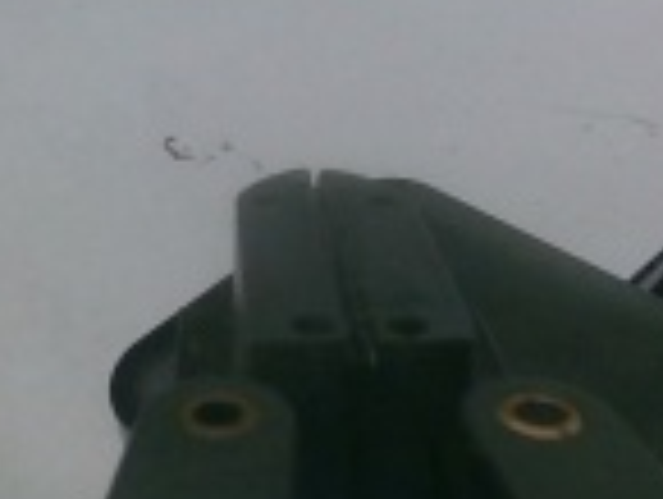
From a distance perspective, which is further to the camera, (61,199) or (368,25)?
(368,25)

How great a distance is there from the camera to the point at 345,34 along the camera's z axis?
29.6 cm

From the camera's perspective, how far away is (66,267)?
0.746 ft

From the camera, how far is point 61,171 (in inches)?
10.02

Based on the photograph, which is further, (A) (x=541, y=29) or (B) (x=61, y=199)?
(A) (x=541, y=29)

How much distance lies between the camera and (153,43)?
301mm

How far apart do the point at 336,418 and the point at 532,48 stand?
219 millimetres

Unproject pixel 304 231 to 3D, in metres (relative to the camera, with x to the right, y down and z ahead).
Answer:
(-0.003, -0.002, 0.107)

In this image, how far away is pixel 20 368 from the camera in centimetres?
20.5

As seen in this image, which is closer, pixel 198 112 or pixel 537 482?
pixel 537 482

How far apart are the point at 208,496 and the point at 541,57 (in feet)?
0.767

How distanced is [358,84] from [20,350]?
4.74 inches

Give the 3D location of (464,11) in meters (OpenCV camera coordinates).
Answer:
(0.039, -0.072, 0.301)

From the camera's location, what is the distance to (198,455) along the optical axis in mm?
70

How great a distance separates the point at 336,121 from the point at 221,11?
0.241 ft

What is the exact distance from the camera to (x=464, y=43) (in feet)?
0.943

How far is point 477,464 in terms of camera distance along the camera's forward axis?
0.235 ft

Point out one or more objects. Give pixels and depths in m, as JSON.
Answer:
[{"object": "block", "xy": [605, 331], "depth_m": 0.126}]
